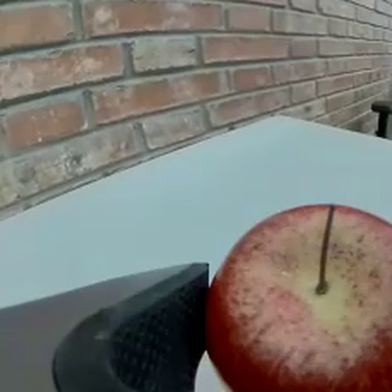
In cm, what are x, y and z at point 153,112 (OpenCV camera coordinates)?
(-7.0, -12.4, 40.8)

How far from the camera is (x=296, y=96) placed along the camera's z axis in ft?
1.864

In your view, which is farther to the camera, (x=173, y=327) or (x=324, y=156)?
(x=324, y=156)

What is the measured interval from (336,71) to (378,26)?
0.401 metres

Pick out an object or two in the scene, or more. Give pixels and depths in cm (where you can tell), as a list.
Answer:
- red brick wall (36, 4)
- red apple (324, 314): 6.6 cm

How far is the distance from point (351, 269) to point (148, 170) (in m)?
0.363

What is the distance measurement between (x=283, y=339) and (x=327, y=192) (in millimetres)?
242

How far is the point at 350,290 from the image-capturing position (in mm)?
67

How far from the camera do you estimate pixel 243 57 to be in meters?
0.449

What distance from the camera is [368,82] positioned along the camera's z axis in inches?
30.31

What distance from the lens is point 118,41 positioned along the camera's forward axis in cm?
34.1

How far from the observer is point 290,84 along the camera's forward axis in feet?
1.768

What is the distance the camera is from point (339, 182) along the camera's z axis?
0.282 metres

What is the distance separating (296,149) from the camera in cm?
38.1

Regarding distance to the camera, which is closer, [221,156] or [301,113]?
[221,156]

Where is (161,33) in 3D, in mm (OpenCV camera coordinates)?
(-68, -233, 362)

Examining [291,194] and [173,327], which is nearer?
[173,327]

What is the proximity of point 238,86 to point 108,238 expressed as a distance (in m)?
0.347
